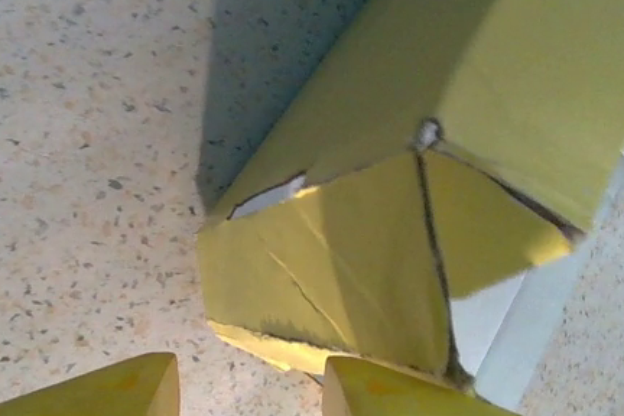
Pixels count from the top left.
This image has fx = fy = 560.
gripper move to the paper box at x=441, y=159 (L/R, U/D, F/B):
right by 1.0 inches, up by 1.6 inches, forward by 0.1 inches
